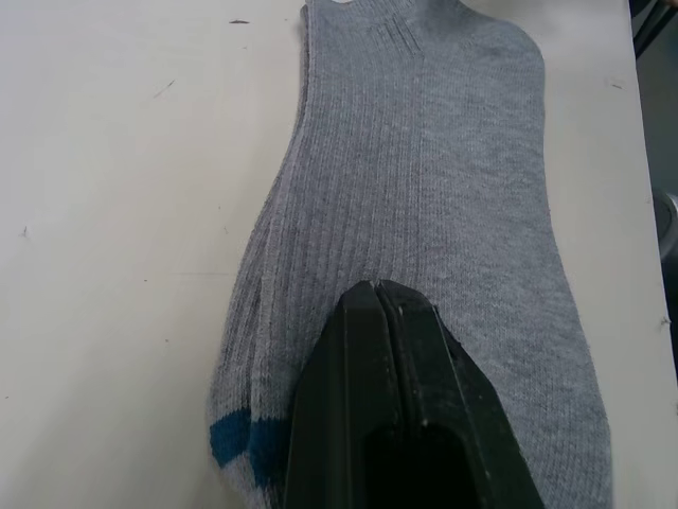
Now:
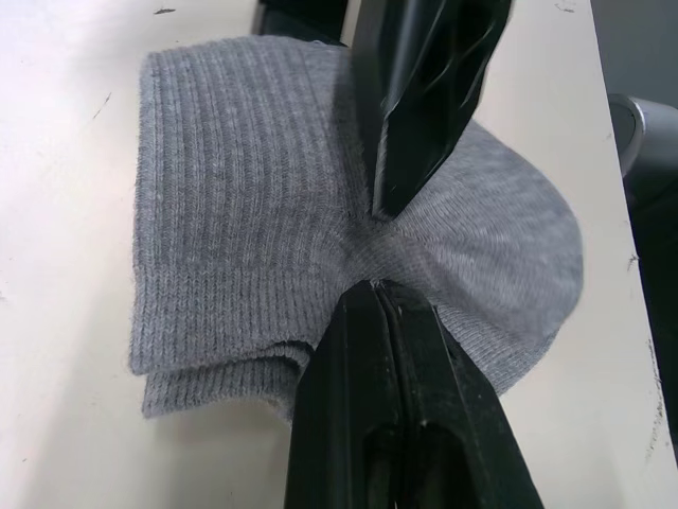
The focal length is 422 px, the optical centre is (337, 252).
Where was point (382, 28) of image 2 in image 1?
moved
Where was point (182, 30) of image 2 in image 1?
[252, 37]
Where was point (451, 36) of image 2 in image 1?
moved
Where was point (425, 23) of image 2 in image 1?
moved
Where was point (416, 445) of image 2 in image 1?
on the gripper
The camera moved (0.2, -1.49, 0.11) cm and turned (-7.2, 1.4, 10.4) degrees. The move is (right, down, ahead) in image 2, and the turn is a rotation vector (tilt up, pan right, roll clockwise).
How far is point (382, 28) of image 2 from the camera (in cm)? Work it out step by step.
Match in image 1: it moved, so can't triangulate
Depth by eye ≈ 7.6 cm
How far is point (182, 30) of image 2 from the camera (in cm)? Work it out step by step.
Match in image 1: (252, 37)
Lens distortion: small
Without the rotation = (252, 37) rotated by (7.2, -1.4, -10.4) degrees = (189, -14)
Disparity in y = -14 − 30 = -44 px
Pixels from centre = -14 − 252 = -266 px
Depth = (focal length × move down − pixels from centre × move ahead) ÷ disparity = (422 × (-1.49) − (-266) × 0.11) ÷ (-44) = (-628.78 − (-29.26)) ÷ (-44) = -599.52 ÷ (-44) = 13.6 cm
